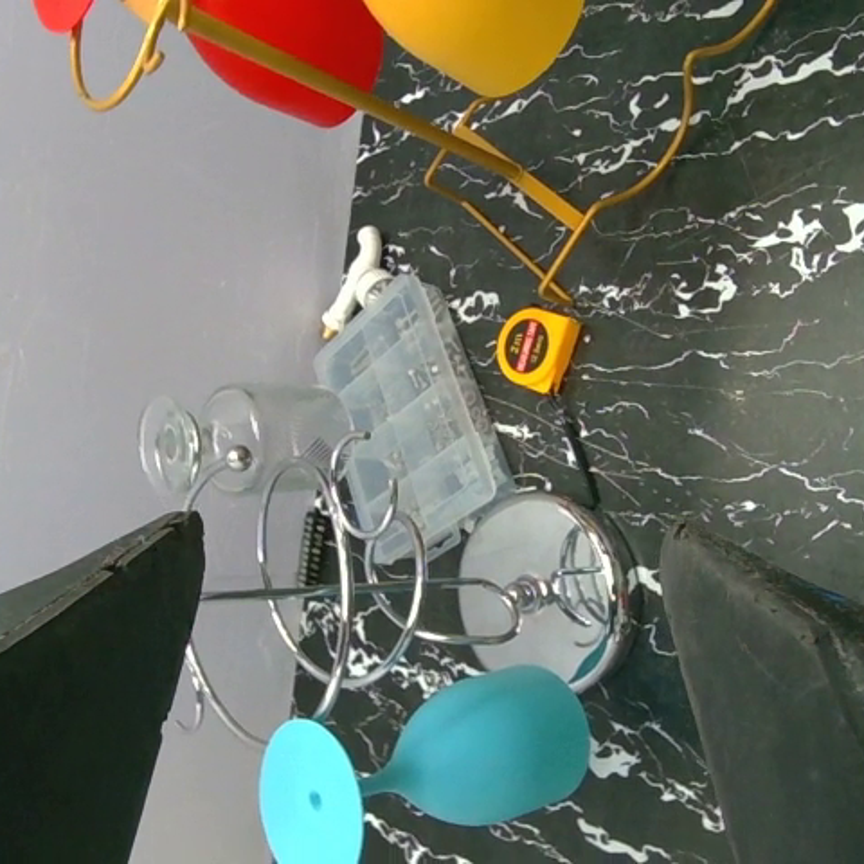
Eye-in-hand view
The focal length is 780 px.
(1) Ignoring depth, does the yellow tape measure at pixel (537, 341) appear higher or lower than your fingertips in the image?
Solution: higher
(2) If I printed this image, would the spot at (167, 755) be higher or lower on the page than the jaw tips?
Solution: lower
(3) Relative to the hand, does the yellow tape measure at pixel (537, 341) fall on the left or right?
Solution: right
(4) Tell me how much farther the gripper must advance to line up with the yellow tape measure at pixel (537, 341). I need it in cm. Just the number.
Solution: 33.1
